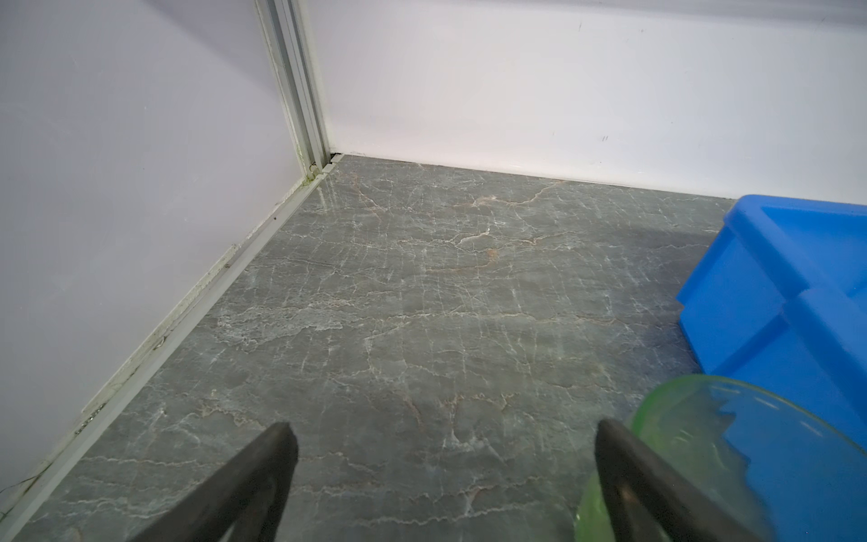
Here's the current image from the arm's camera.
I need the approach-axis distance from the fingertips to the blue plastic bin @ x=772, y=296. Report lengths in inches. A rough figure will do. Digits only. 3
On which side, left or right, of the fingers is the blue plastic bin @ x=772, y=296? right
